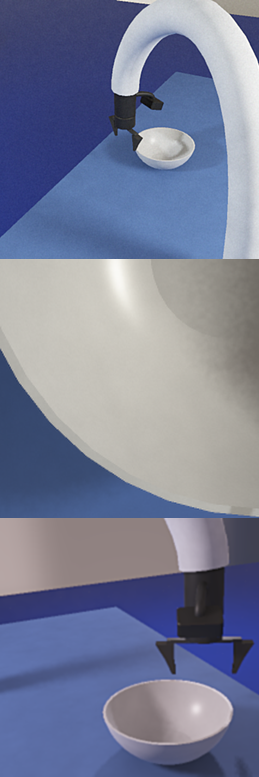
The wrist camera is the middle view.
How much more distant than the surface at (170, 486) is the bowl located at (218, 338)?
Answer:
Estimated 0.045 m.
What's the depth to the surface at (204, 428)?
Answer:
Roughly 0.144 m.
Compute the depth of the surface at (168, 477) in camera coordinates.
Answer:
The surface at (168, 477) sits about 0.119 m away.
